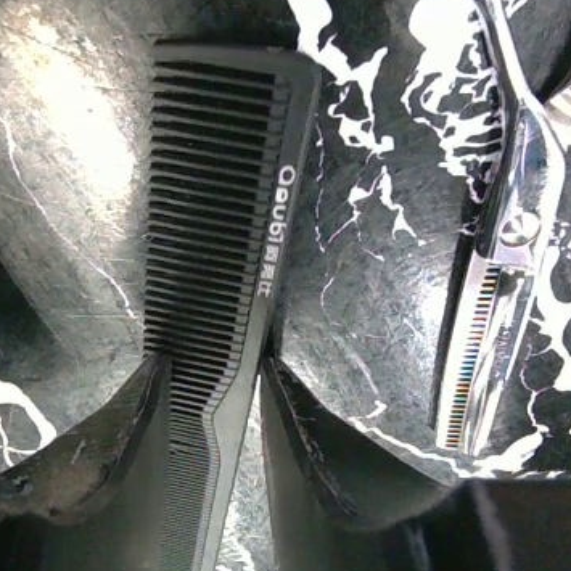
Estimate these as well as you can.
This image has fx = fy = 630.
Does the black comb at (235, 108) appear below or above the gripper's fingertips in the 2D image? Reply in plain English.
In the 2D image, the black comb at (235, 108) is above the gripper's fingertips.

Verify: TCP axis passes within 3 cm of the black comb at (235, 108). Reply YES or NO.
NO.

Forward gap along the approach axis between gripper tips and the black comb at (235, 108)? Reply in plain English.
Around 1.6 cm to go.

